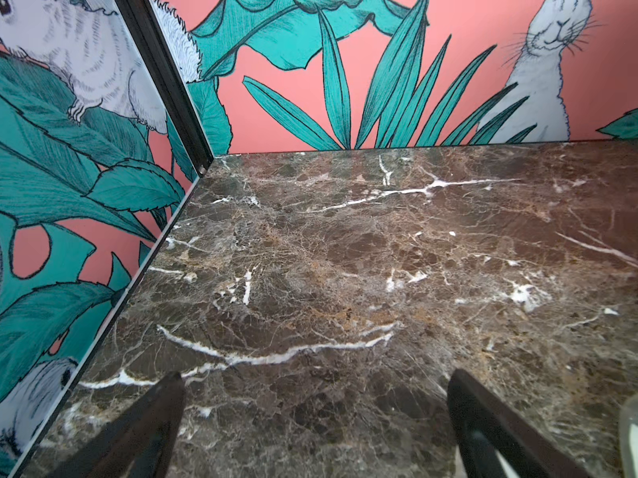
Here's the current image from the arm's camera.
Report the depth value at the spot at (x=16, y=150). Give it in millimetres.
Somewhere near 236 millimetres.

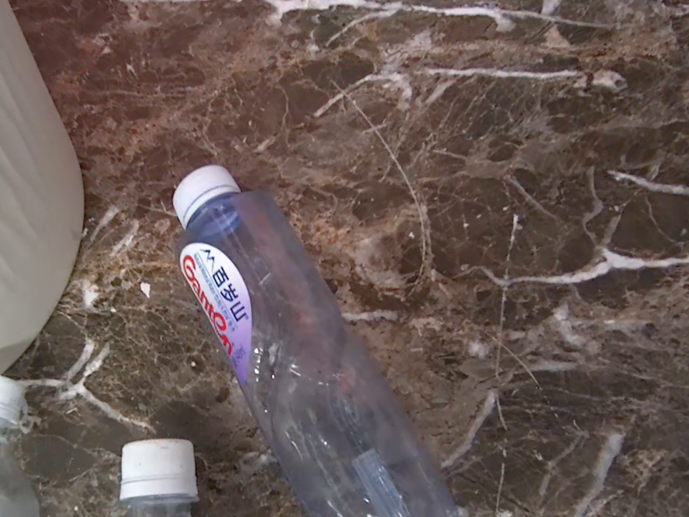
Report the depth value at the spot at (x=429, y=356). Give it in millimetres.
Somewhere near 265 millimetres.

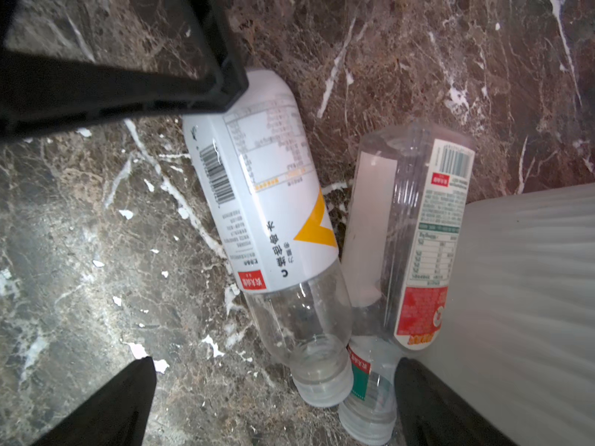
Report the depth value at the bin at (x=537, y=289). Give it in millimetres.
Somewhere near 143 millimetres.

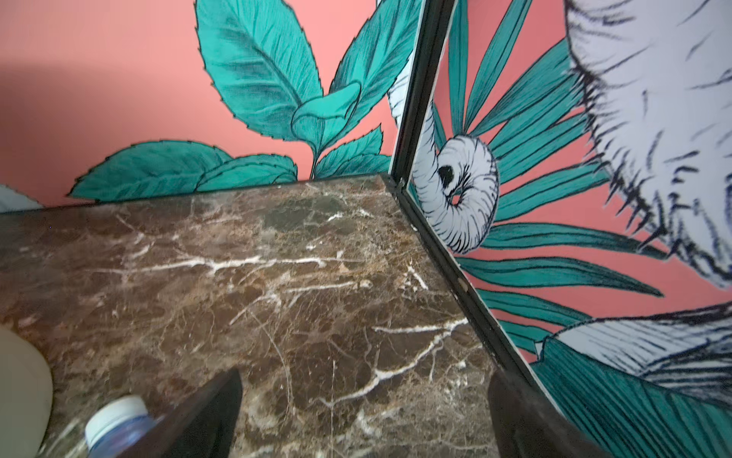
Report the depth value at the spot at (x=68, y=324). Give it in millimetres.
Somewhere near 259 millimetres.

